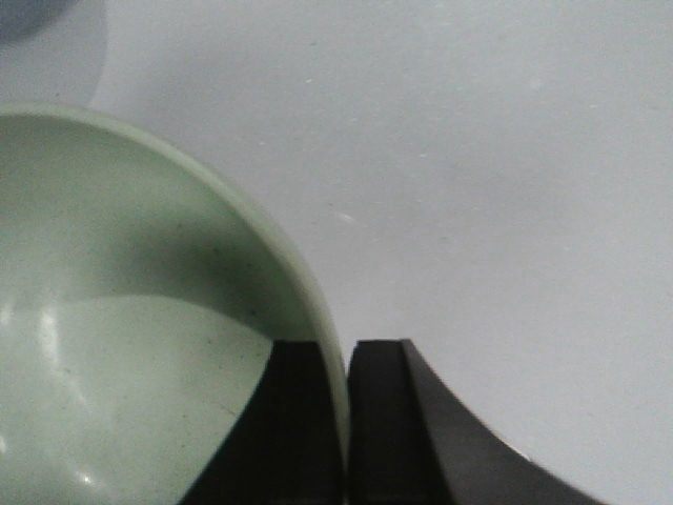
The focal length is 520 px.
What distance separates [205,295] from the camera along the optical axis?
0.513 ft

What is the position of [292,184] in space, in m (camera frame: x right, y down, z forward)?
(-0.019, -0.027, 0.249)

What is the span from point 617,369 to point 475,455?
18.3 centimetres

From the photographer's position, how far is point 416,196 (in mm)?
240

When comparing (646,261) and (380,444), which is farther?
(646,261)

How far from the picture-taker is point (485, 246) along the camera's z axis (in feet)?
0.769

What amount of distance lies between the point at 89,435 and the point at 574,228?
0.203 m

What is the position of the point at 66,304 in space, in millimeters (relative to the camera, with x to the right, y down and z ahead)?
(-81, 20, 159)

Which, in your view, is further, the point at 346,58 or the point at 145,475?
the point at 346,58

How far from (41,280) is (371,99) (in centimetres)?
15.9

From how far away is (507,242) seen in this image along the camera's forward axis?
0.233 metres

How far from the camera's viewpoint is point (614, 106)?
0.228 metres

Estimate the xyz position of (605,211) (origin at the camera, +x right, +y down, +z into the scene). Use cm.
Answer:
(11.8, -1.2, 22.7)

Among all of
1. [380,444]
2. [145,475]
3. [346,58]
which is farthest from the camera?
[346,58]

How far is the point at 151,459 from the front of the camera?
0.501 feet

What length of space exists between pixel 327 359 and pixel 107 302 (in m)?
0.086

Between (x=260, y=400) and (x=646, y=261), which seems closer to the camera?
(x=260, y=400)

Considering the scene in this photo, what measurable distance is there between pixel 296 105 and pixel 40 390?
0.161 meters

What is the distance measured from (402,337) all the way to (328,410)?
0.155m

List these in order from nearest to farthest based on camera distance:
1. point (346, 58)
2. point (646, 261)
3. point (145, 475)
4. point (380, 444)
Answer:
point (380, 444) < point (145, 475) < point (646, 261) < point (346, 58)

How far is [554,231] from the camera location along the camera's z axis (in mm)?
230

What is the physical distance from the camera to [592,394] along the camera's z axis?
0.741 feet

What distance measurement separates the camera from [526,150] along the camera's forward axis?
0.233 meters
